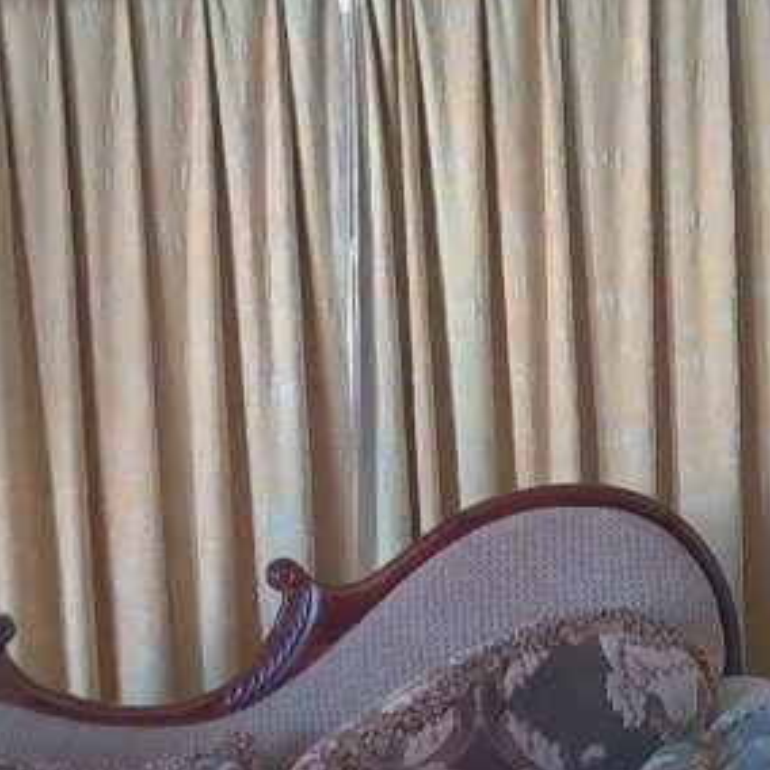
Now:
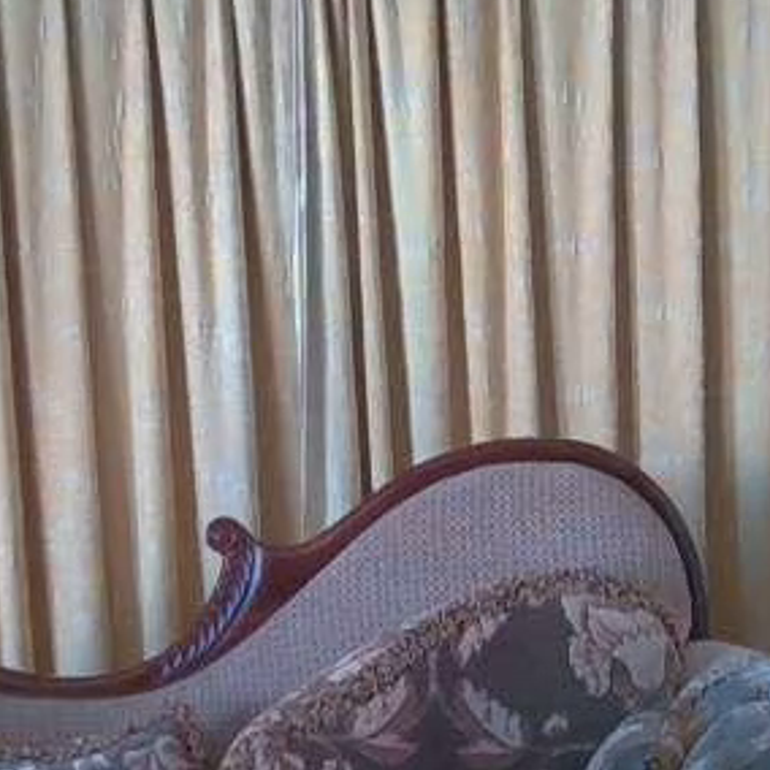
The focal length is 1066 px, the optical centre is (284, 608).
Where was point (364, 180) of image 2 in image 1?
[414, 239]
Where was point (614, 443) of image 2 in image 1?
[652, 487]
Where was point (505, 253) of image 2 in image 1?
[548, 306]
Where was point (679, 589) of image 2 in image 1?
[712, 628]
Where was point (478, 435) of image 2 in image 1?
[522, 480]
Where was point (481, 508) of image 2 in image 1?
[524, 551]
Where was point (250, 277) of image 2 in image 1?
[306, 331]
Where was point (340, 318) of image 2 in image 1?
[390, 369]
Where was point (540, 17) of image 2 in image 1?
[581, 85]
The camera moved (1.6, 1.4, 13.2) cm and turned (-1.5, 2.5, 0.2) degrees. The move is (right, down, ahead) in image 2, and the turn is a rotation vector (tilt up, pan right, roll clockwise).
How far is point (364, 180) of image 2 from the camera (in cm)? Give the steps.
Match in image 1: (414, 239)
Lens distortion: small
Without the rotation = (414, 239) rotated by (1.5, -2.5, -0.2) degrees = (367, 209)
Parallax in y = 209 - 180 = 29 px
Pixels from centre = 209 - 608 = -399 px
Depth = (focal length · move down - pixels from centre · move ahead) / parallax = (1066 · 1.4 - (-399) · 13.2) / 29 = (1492.4 - (-5266.8)) / 29 = 6759.2 / 29 = 233.1 cm
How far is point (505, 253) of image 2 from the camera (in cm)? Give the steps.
Match in image 1: (548, 306)
Lens distortion: small
Without the rotation = (548, 306) rotated by (1.5, -2.5, -0.2) degrees = (500, 278)
Parallax in y = 278 - 253 = 25 px
Pixels from centre = 278 - 608 = -330 px
Depth = (focal length · move down - pixels from centre · move ahead) / parallax = (1066 · 1.4 - (-330) · 13.2) / 25 = (1492.4 - (-4356)) / 25 = 5848.4 / 25 = 233.9 cm
